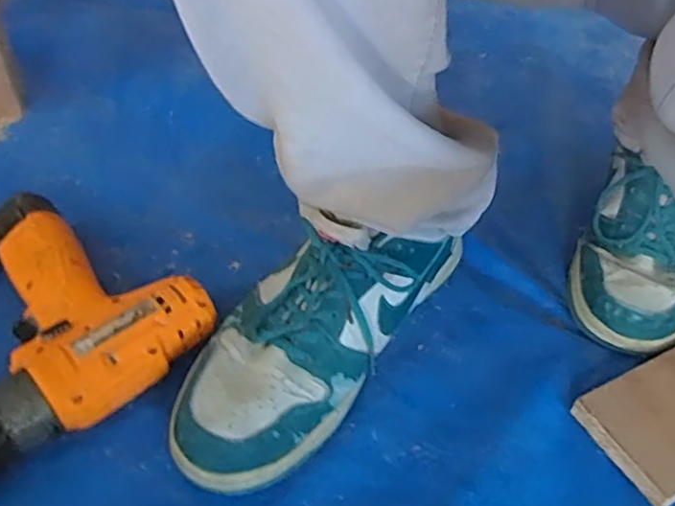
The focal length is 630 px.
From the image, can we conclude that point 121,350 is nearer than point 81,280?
Yes

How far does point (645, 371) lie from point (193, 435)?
0.30 metres

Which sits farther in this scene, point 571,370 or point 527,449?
point 571,370

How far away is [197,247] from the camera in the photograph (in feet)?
1.76

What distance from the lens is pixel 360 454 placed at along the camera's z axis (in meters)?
0.41

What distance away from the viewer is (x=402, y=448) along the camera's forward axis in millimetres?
409

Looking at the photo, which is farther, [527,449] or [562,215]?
[562,215]

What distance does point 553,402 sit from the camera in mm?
429

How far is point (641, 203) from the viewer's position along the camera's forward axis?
1.511 ft

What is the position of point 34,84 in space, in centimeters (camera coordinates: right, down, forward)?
(-32.2, -18.2, 69.4)

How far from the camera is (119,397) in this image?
1.366ft

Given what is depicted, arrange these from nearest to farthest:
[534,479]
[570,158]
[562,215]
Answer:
1. [534,479]
2. [562,215]
3. [570,158]

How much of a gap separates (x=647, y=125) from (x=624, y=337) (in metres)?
0.16

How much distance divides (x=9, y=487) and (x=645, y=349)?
0.43 metres

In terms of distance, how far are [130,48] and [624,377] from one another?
62.4 cm

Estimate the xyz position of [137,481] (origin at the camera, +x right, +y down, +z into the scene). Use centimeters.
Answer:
(-11.8, 13.6, 40.1)

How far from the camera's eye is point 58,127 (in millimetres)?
668

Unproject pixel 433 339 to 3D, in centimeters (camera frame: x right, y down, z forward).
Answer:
(7.3, 6.4, 46.9)

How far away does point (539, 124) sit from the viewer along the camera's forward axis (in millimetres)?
664

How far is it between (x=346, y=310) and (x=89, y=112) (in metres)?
0.43

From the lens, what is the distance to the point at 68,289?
0.46m

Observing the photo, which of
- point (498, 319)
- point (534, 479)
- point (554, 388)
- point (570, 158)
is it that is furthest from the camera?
point (570, 158)

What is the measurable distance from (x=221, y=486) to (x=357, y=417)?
0.315 feet
